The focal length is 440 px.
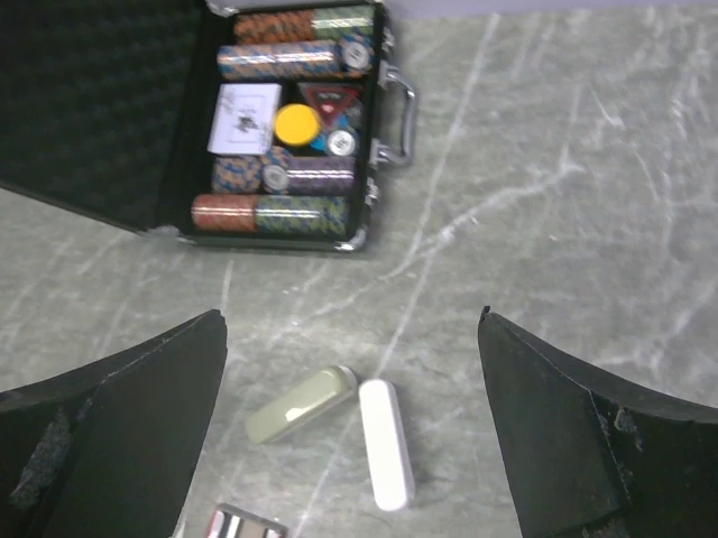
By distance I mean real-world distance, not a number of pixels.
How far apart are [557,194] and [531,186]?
0.085ft

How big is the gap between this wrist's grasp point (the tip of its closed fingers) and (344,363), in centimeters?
29.3

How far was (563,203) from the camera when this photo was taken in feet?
1.419

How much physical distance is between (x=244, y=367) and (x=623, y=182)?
1.378ft

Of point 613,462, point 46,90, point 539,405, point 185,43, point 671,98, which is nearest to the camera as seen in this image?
point 613,462

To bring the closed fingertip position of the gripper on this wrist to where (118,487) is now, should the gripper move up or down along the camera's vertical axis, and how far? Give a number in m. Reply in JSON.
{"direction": "down", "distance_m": 0.025}

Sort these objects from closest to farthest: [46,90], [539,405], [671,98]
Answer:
1. [539,405]
2. [46,90]
3. [671,98]

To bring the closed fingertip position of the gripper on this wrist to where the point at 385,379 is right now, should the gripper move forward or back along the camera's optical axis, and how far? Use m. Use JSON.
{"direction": "forward", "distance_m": 0.271}

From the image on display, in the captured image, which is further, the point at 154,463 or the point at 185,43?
the point at 185,43

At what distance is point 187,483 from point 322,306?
33.3 cm

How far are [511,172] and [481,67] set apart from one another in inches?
5.19

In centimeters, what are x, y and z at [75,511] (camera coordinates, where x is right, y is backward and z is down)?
(-5.0, -7.5, 4.2)

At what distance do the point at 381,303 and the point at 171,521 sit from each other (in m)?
0.339

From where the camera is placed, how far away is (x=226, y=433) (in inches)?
17.12

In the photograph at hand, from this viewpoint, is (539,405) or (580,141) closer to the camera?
(539,405)

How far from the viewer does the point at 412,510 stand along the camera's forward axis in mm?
386

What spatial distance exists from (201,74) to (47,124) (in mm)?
186

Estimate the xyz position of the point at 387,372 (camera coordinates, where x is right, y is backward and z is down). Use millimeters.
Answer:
(19, -421, 101)

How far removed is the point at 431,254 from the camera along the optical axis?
444mm

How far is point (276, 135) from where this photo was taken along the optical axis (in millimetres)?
489

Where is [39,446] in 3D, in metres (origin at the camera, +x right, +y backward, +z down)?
(-0.049, -0.065, 0.027)

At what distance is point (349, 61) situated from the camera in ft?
1.606

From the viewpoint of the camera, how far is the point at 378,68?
46.9 cm

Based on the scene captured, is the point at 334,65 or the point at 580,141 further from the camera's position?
the point at 334,65

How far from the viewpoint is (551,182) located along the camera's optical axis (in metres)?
0.440

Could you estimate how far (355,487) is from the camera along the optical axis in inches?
15.73

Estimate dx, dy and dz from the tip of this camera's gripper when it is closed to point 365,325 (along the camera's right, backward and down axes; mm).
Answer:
(3, -288, 40)
